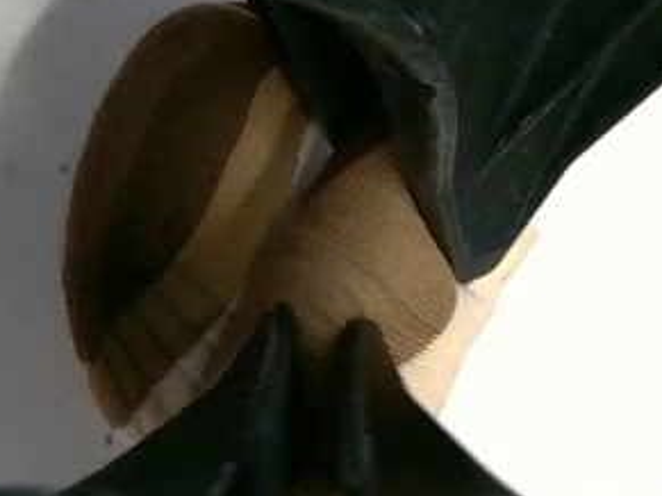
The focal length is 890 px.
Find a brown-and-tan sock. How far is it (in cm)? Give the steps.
Pixel: (199, 133)
Endpoints: (79, 357), (263, 32)
Size in the image = √((263 - 79)² + (357 - 32)²) = 373 px
Actual size ≈ 6.3 cm
Depth = focal length × actual size / size in the image = 890 × 6.3 / 373 = 15.0 cm
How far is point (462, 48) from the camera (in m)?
0.113
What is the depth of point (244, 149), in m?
0.154
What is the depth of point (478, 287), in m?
0.169
